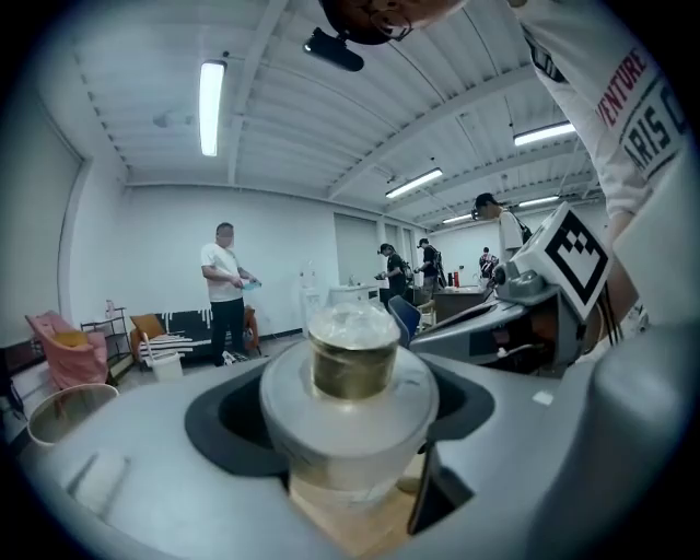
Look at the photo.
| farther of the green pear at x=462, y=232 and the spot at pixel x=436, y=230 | not in frame |
